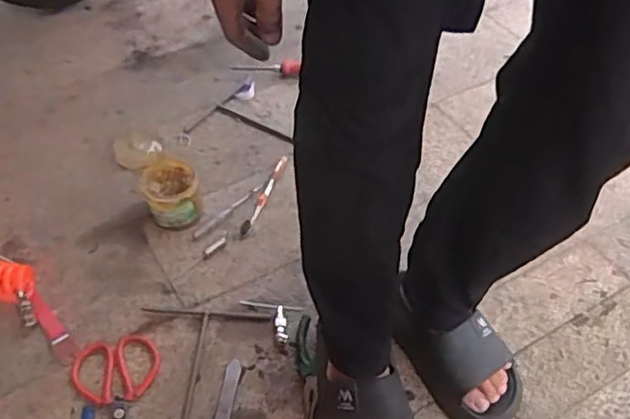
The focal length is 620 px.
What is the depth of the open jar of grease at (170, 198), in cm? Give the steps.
Edges: (170, 157), (170, 230)
Actual size across the line of sight ≈ 11.6 cm
Size in pixels = 230 - 157 = 73 px
Depth = focal length · actual size / size in pixels = 620 · 11.6 / 73 = 98.5 cm
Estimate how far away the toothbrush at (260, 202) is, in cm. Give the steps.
Edges: (283, 156), (239, 237)
Actual size across the line of sight ≈ 15.4 cm
Size in pixels = √((283 - 239)² + (237 - 156)²) = 92 px
Depth = focal length · actual size / size in pixels = 620 · 15.4 / 92 = 103.8 cm
